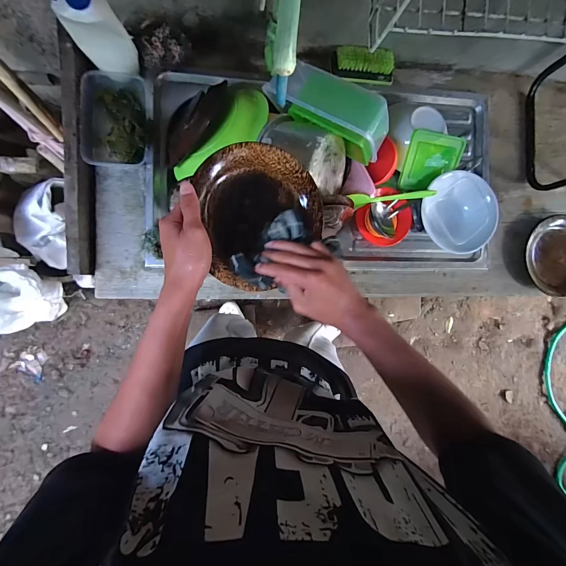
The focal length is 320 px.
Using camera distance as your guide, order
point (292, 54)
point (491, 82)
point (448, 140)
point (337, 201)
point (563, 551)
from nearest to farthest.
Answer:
1. point (563, 551)
2. point (292, 54)
3. point (337, 201)
4. point (448, 140)
5. point (491, 82)

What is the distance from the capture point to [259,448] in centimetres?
29.2

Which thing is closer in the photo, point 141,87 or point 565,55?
point 141,87

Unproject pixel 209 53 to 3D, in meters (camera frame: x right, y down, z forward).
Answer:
(-0.155, -0.484, 0.674)

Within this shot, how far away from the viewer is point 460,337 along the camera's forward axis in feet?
5.44

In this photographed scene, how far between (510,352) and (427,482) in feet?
5.68

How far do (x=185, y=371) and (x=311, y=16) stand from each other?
67.4 cm

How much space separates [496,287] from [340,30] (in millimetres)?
650

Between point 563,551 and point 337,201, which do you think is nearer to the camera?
point 563,551

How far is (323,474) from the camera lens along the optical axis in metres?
0.26

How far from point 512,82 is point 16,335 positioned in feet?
6.47

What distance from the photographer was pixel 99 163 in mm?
621

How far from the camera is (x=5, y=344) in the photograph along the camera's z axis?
1409mm

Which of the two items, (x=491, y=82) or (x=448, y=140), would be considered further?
(x=491, y=82)

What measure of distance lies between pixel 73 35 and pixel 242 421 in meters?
0.66

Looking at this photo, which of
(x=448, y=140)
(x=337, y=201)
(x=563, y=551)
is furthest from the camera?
(x=448, y=140)

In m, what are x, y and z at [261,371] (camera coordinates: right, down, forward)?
(-0.028, 0.114, 0.412)

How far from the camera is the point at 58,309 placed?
1.37 metres

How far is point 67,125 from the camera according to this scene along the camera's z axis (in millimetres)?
573

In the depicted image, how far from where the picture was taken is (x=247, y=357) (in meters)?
0.52

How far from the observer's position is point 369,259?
700 millimetres

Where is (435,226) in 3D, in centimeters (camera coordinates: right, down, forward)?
(32.1, -11.9, 67.2)

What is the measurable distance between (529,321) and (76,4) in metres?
2.13
